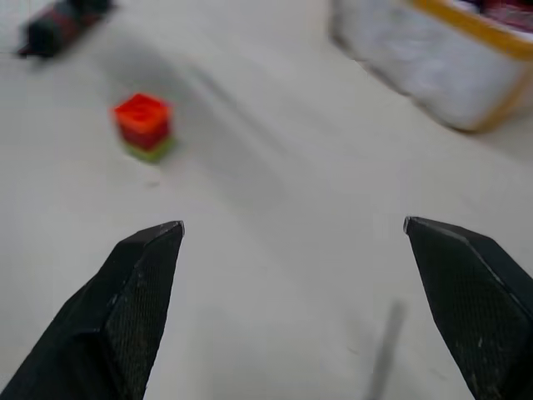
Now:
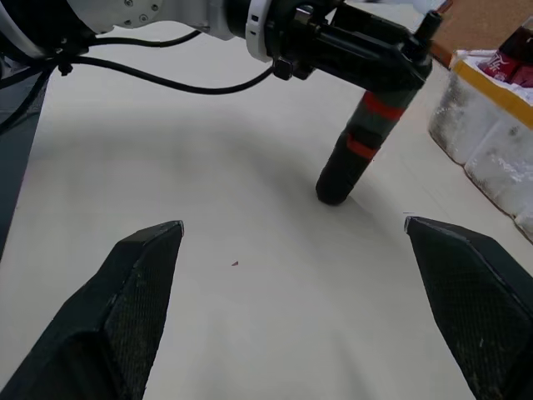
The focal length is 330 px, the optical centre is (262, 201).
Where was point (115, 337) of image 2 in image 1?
on the gripper
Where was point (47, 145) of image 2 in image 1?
out of view
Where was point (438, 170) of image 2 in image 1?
[341, 69]
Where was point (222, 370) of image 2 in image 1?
hidden
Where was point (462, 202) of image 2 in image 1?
[366, 93]
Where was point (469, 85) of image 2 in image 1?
out of view
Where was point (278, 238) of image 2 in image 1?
[193, 155]
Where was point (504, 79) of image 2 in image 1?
out of view
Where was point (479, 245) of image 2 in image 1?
on the gripper
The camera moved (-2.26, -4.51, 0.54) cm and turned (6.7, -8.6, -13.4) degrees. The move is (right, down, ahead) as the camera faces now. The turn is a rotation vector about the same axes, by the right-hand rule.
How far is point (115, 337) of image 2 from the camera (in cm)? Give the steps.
In image 1: it moves with the camera, so can't triangulate
Estimated depth: about 5.9 cm
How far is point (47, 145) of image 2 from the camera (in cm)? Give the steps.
In image 1: out of view, so can't triangulate
Estimated depth: about 30.8 cm
